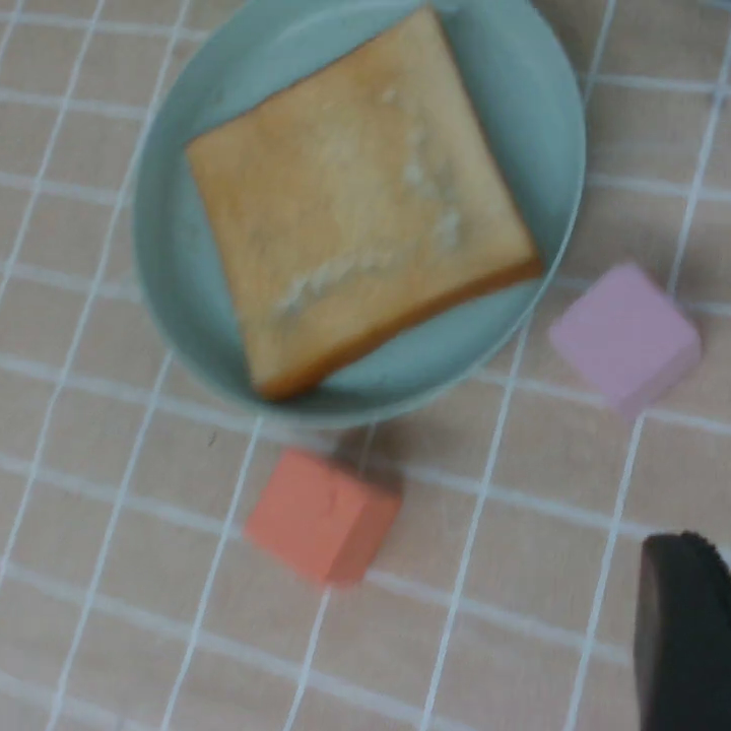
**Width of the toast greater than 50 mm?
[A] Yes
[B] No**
A

